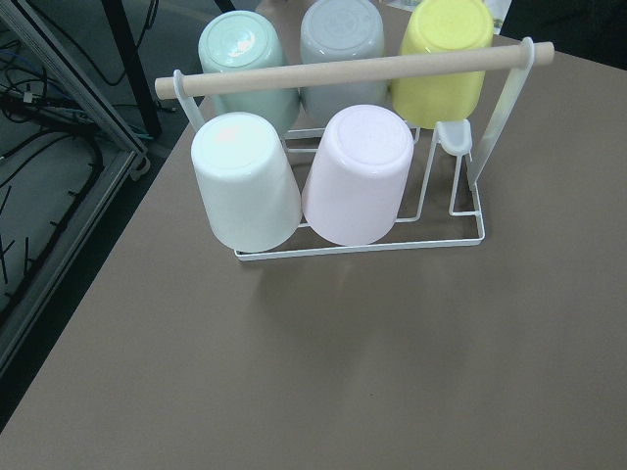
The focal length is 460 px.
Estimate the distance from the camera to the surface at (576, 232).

16.2 inches, roughly.

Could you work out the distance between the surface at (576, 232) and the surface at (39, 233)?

Straight line: 52.8 inches.

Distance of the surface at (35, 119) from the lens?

It's 53.4 inches away.

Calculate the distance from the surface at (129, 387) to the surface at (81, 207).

Somewhere around 42.0 inches.

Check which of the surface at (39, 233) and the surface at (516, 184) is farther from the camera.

the surface at (39, 233)

